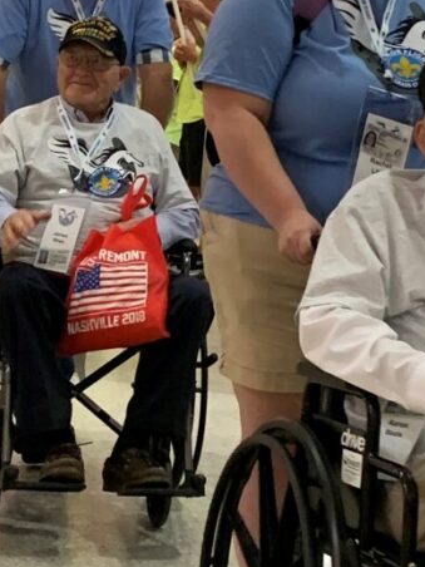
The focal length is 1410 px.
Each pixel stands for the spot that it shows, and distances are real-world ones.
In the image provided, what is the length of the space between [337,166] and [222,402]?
2788 millimetres

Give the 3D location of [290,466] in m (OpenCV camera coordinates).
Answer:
(0.11, 0.26, 2.03)

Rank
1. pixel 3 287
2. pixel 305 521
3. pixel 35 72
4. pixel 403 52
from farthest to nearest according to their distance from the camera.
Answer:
pixel 35 72 → pixel 3 287 → pixel 403 52 → pixel 305 521

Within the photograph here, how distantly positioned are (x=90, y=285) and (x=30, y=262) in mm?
189

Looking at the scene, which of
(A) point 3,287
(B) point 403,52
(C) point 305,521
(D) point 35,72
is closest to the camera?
(C) point 305,521

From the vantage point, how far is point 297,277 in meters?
2.48

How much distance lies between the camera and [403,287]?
83.1 inches

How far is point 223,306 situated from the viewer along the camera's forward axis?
2.56 metres

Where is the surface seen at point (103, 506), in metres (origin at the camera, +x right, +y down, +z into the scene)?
(-0.29, 0.58, 3.70)

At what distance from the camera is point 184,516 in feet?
12.0

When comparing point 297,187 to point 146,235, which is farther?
point 146,235

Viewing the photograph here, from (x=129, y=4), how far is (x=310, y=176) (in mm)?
1586

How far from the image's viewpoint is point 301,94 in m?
2.41

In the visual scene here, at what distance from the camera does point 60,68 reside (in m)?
3.50

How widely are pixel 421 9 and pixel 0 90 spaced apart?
1736 mm

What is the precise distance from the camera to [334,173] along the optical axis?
2448 mm

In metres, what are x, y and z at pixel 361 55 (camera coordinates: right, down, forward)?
(0.25, -0.39, 2.42)

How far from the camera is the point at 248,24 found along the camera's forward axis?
2391 mm

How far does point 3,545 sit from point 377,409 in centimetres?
156

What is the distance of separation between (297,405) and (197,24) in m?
3.84

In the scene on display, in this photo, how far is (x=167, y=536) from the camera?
346 centimetres

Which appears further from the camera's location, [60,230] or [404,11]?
[60,230]

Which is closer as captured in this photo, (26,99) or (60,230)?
(60,230)
